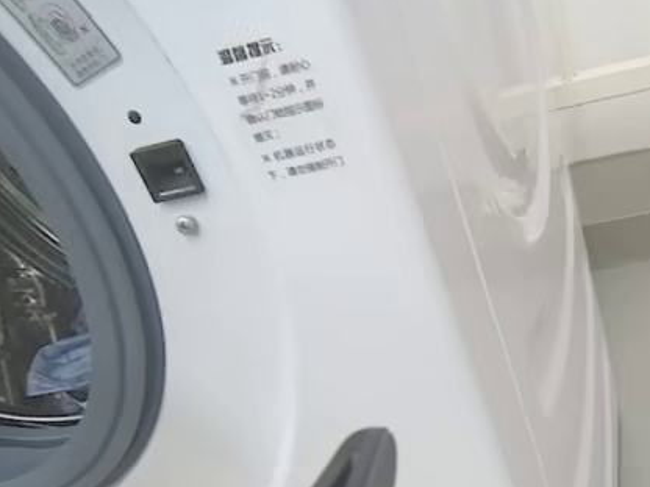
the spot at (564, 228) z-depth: 56.7 cm
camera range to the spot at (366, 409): 31.0 cm
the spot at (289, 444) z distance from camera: 33.7 cm
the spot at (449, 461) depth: 31.2 cm
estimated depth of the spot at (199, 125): 29.3 cm
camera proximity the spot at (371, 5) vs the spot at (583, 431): the spot at (371, 5)
